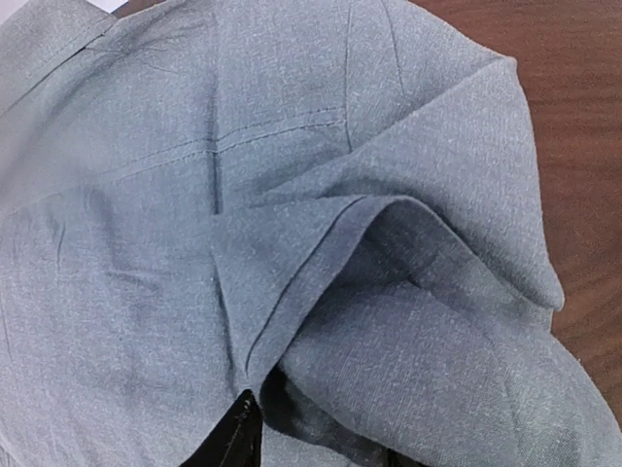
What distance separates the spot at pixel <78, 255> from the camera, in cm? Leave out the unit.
15.5

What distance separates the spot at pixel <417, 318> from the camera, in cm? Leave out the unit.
9.3

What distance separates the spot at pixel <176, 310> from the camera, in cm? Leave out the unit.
12.9

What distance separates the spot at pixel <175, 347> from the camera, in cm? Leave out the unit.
12.6

